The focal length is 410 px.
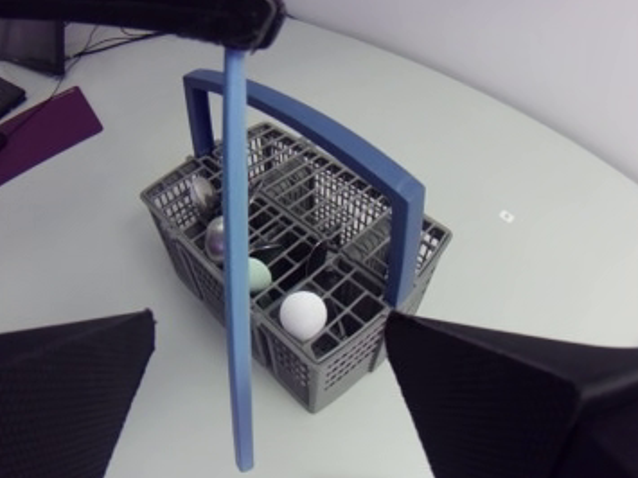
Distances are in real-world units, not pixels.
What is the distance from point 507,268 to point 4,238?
64.6 centimetres

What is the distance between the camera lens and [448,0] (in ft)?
2.025

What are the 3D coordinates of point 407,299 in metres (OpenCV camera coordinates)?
(0.059, 0.040, 0.265)

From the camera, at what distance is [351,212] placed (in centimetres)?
32.7

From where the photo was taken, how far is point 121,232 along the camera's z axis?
1.495ft

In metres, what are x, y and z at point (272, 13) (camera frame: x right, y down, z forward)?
(-0.008, -0.043, 0.069)

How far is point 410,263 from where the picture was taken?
0.233m

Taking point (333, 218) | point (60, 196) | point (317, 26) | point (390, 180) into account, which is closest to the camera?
point (390, 180)

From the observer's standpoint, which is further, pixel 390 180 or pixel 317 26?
pixel 317 26

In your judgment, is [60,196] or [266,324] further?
[60,196]

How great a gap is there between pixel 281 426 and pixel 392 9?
752 millimetres

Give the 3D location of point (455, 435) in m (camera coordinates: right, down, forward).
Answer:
(0.028, 0.040, 0.073)

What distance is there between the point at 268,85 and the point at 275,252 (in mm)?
492

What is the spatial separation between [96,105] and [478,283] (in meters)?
0.708

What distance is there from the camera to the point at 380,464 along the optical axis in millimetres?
297

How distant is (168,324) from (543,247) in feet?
1.418

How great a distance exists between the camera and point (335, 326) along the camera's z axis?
0.252 m

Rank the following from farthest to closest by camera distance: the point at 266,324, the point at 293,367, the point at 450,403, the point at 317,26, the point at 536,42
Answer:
1. the point at 317,26
2. the point at 536,42
3. the point at 293,367
4. the point at 266,324
5. the point at 450,403

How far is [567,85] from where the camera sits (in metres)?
0.554

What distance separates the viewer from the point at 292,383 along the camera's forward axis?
1.022 feet

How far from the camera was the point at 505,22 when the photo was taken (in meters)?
0.567

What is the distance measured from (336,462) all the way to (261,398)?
0.087 m

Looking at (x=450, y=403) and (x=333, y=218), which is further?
(x=333, y=218)
